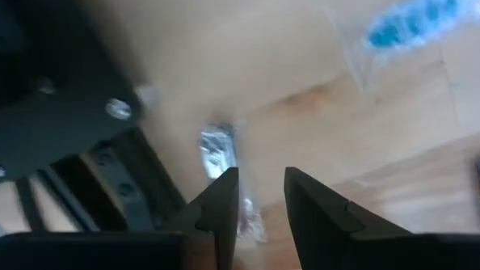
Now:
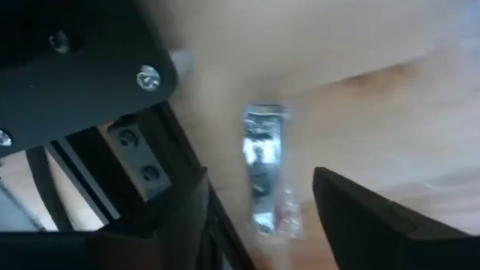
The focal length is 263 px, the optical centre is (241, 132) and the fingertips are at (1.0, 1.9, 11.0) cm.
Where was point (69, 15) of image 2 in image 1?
[51, 64]
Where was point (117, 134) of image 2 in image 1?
[96, 159]
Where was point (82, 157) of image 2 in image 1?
[67, 183]
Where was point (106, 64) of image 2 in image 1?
[83, 101]
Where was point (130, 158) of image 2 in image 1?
[107, 178]
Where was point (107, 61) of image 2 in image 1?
[84, 99]
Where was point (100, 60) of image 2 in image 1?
[78, 98]
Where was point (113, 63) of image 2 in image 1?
[89, 100]
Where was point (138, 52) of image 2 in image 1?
[107, 88]
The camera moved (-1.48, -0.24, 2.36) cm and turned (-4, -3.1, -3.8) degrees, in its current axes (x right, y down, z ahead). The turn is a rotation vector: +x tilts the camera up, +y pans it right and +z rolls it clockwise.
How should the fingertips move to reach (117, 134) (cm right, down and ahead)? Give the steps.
In image 1: (96, 159)
Lens distortion: small
Corrected for the turn = (96, 159) rotated by (4, 3.1, 3.8) degrees = (114, 131)
Shift in x = 114 - 117 = -3 px, too small to triangulate
Depth by eye ≈ 12.8 cm
Right of the camera = (x - centre x) · depth / focal length = (117 - 241) · 12.8 / 263 = -6.0 cm
Down from the camera = (y - centre y) · depth / focal length = (134 - 132) · 12.8 / 263 = 0.1 cm
From the fingertips = (right, down, depth) - fingertips = (-6.0, 0.1, 12.8) - (1.0, 1.9, 11.0) = (-7.0, -1.8, 1.8) cm
Is that point where the fingertips would close? no
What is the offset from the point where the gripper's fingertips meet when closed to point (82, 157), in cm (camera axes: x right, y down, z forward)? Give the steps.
In image 1: (67, 183)
Lens distortion: small
Corrected for the turn = (67, 183) rotated by (4, 3.1, 3.8) degrees = (86, 152)
Shift in y = 152 - 157 = -5 px, too small to triangulate
Depth by eye ≈ 15.0 cm
Right of the camera = (x - centre x) · depth / focal length = (82 - 241) · 15.0 / 263 = -9.1 cm
Down from the camera = (y - centre y) · depth / focal length = (157 - 132) · 15.0 / 263 = 1.4 cm
From the fingertips = (right, down, depth) - fingertips = (-9.1, 1.4, 15.0) - (1.0, 1.9, 11.0) = (-10.1, -0.5, 4.0) cm
Is that point where the fingertips would close? no
